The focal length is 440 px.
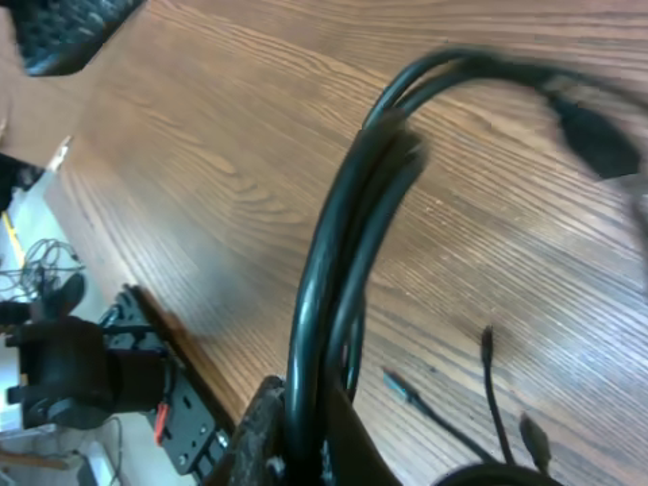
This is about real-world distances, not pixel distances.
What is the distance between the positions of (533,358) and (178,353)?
0.370 m

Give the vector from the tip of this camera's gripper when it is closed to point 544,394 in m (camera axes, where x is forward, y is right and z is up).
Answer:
(0.197, 0.149, -0.066)

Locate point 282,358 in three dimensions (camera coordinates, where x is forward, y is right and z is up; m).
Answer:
(0.416, -0.039, -0.110)

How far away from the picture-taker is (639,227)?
0.939ft

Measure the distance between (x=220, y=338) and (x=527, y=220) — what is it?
0.319m

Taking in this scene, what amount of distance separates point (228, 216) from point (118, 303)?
0.191 m

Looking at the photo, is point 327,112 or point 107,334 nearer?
point 327,112

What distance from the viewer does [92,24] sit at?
12.1 cm

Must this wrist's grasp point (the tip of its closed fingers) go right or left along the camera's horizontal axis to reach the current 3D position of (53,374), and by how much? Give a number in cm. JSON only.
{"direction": "left", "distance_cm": 21.5}

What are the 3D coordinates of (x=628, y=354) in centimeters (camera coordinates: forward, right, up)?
(27.3, 18.8, -6.9)

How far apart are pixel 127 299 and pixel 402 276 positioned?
363mm

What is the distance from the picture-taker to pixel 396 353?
356mm

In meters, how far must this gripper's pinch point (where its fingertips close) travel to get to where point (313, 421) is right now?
0.017

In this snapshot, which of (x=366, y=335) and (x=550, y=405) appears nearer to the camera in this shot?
(x=550, y=405)

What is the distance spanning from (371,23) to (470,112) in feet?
0.542

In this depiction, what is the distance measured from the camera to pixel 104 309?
1.985 feet

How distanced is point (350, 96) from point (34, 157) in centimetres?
64.7

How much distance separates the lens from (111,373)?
1.324ft

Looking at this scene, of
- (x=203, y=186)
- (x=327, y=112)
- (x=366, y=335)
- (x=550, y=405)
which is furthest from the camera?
(x=203, y=186)

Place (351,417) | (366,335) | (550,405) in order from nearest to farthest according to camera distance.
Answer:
1. (351,417)
2. (550,405)
3. (366,335)

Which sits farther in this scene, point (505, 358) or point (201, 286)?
point (201, 286)

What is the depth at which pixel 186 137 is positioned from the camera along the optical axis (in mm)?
594

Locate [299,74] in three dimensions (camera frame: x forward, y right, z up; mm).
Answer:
(500, -29, 193)

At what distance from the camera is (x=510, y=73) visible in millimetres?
360

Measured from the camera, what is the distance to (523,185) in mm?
333

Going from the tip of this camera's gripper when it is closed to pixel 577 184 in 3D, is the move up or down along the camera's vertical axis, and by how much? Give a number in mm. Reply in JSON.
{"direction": "up", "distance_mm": 76}

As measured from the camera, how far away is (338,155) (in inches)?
17.29
